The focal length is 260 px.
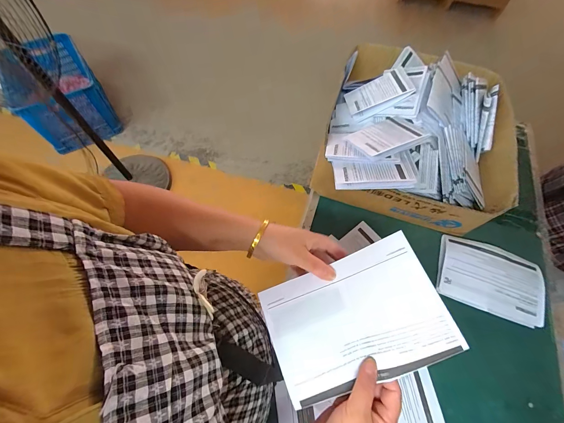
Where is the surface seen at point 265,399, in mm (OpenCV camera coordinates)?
(-21, 242, 332)

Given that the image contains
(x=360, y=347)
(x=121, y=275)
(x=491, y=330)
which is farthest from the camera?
(x=491, y=330)

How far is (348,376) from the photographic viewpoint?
309 mm

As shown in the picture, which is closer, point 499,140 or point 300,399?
point 300,399

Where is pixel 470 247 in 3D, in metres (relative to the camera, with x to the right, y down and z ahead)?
(0.444, 0.085, 0.609)

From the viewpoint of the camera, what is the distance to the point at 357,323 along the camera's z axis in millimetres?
325

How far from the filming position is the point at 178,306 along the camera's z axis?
22.0cm

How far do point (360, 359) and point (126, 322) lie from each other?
26.8cm

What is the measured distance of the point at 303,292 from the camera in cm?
34.9

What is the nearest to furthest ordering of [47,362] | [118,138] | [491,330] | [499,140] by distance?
[47,362] → [491,330] → [499,140] → [118,138]

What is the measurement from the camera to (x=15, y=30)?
69.1 cm

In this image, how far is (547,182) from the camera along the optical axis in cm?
75.4

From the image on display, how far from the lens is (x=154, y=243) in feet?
0.85

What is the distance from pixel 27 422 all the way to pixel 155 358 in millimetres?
66

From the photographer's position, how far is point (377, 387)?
0.31m

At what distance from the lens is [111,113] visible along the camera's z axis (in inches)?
62.51

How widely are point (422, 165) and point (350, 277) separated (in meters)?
0.36

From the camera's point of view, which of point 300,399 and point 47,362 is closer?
point 47,362

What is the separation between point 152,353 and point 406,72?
748 mm

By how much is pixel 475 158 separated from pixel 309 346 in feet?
2.08

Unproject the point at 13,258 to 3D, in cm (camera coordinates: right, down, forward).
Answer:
(-15.9, 2.8, 15.2)

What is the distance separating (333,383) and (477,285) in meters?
0.46

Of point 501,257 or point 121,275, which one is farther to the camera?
point 501,257
